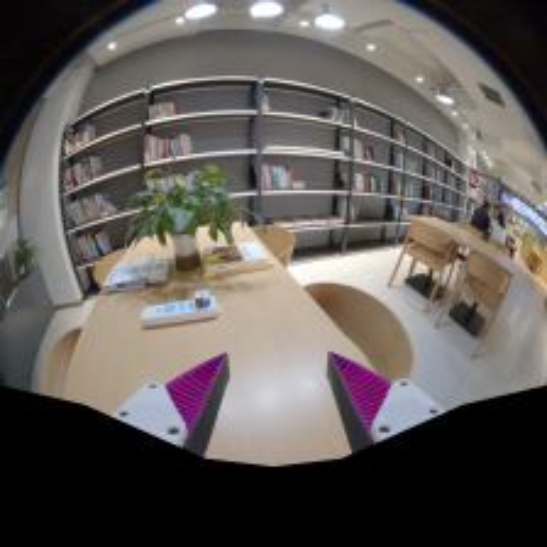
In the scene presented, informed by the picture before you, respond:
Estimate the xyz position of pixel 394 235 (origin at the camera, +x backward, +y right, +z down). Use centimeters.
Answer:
(-318.4, 204.4, -63.3)

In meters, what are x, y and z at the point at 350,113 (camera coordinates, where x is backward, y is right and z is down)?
(-1.754, 0.849, -1.771)

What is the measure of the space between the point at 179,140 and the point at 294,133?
123.3 centimetres

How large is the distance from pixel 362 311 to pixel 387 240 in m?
2.934

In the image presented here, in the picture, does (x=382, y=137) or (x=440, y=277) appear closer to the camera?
(x=440, y=277)

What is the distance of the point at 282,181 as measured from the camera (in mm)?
2088

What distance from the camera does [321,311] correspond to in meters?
0.524

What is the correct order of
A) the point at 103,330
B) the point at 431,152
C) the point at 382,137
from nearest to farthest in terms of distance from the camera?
the point at 103,330
the point at 382,137
the point at 431,152

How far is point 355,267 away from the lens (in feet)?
7.628

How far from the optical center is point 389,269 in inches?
89.34

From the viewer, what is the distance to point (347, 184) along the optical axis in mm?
2233

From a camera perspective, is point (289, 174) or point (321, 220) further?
point (321, 220)

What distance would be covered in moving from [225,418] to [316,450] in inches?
6.01

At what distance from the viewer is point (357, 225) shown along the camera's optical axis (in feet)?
8.020

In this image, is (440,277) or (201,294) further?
(440,277)

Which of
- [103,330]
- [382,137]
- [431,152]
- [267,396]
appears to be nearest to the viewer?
[267,396]

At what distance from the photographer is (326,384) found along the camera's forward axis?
0.339 metres

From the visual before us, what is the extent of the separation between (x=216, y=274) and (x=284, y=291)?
0.751 ft

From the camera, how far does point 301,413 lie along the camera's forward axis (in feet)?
0.953

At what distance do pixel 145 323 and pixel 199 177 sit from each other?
0.476 m

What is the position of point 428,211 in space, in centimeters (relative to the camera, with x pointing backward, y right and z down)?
(-308.8, 289.3, -115.5)

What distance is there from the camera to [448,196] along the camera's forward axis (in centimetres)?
319.1

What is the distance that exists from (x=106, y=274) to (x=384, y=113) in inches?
128.58
